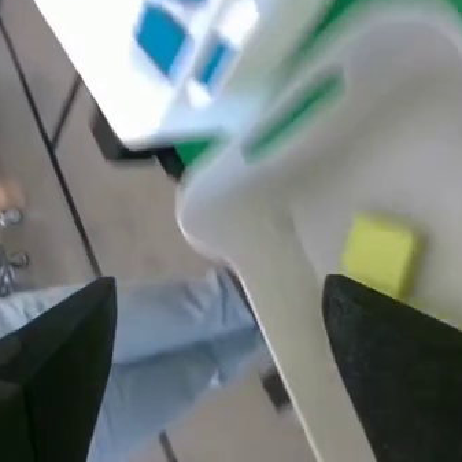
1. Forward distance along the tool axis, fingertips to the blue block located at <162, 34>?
Around 24.9 cm
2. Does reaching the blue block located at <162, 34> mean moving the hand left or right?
Left
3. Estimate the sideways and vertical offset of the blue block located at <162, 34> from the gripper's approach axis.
2.0 cm to the left, 6.7 cm up
